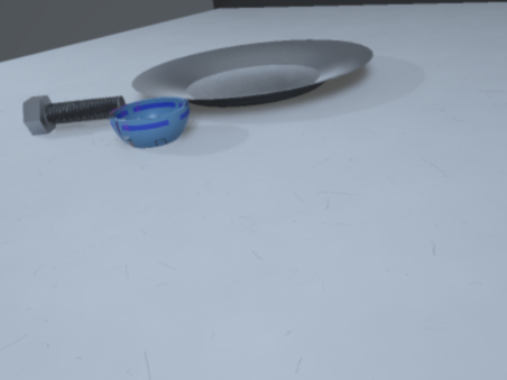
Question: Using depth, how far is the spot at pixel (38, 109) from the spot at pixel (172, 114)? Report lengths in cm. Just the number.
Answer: 11.6

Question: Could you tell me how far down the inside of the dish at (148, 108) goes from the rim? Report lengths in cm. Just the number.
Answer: 1.7

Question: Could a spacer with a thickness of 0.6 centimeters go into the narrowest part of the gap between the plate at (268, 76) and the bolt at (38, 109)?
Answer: Yes.

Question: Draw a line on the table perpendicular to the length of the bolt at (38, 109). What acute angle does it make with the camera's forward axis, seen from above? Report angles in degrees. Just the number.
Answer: 3

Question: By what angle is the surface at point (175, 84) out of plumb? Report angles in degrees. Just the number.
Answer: 67

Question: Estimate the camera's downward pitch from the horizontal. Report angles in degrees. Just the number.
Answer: 24

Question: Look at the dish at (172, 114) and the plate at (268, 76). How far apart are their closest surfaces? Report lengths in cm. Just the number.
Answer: 0.5

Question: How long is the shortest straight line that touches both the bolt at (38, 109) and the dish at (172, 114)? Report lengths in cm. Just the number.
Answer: 2.1

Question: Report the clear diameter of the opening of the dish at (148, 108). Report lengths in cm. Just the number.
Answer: 4.5

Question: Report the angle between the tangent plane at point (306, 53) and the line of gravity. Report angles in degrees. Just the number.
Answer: 71

